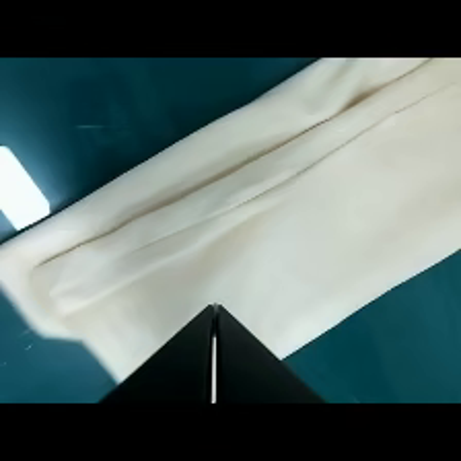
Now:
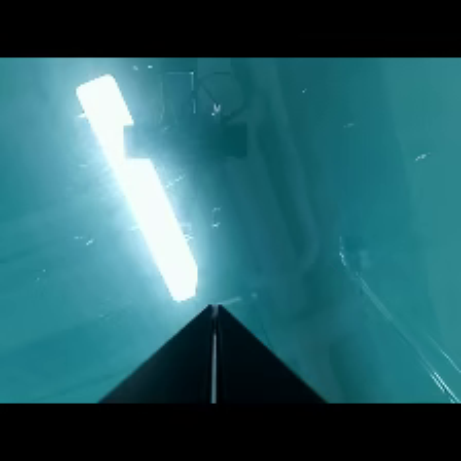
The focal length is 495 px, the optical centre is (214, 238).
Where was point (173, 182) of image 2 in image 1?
out of view
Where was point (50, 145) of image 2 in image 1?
out of view
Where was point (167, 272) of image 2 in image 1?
out of view
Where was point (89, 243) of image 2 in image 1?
out of view
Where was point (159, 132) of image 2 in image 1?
out of view
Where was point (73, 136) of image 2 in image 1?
out of view
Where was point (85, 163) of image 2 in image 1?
out of view
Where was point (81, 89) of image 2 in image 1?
out of view
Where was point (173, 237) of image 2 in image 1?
out of view
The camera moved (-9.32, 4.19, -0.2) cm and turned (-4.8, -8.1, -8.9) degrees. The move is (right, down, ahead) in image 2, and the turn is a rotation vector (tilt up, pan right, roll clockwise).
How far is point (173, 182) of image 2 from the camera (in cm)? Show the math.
Same point in image 1: out of view, so can't triangulate
Estimated depth ≈ 32.6 cm
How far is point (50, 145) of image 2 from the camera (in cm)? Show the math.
Same point in image 1: out of view, so can't triangulate
Estimated depth ≈ 31.5 cm
